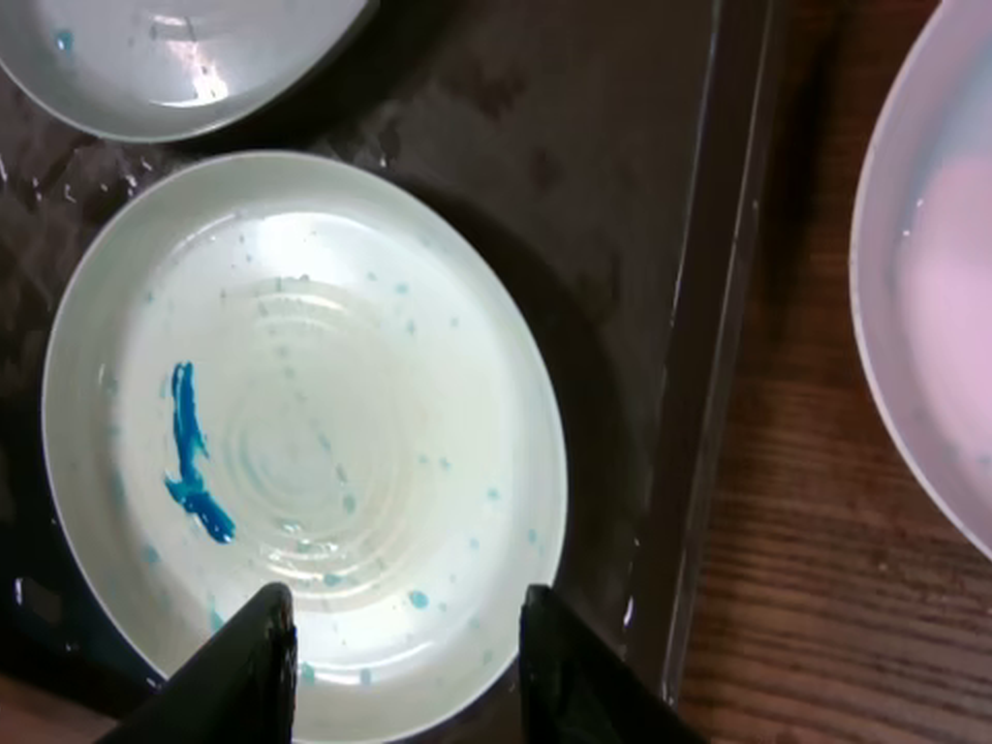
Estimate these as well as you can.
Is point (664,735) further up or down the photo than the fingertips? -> In the photo, point (664,735) appears further down.
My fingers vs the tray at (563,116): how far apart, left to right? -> Around 4.2 centimeters right.
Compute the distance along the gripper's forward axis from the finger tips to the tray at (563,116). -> 12.3 centimeters ahead.
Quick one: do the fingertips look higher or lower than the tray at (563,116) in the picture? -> The fingertips are lower in the picture.
